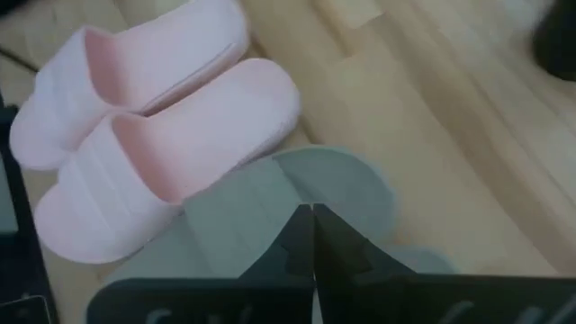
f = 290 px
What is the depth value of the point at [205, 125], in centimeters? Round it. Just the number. 24
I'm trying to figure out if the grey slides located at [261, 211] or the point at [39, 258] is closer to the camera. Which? grey slides located at [261, 211]
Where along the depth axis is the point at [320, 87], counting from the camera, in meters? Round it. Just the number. 0.31
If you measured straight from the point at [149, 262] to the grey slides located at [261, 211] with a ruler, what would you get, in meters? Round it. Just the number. 0.11
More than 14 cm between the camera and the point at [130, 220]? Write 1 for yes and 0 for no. 1
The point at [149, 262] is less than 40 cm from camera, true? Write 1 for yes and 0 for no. 1
